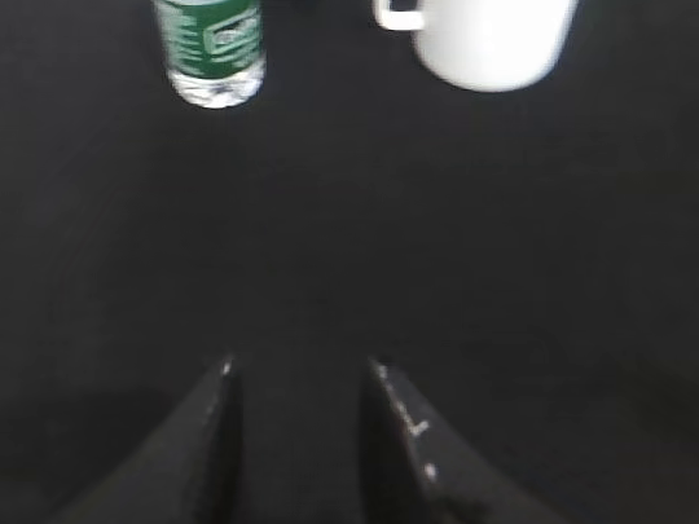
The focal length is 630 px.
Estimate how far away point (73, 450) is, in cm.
27.2
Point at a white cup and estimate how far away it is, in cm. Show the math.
Position in the image: (489, 20)
Endpoints: (376, 18), (570, 18)
Size in the image = 570 − 376 = 194 px
Actual size ≈ 11.3 cm
Depth = focal length × actual size / size in the image = 630 × 11.3 / 194 = 36.7 cm
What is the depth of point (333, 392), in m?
0.285
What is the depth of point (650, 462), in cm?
26.5
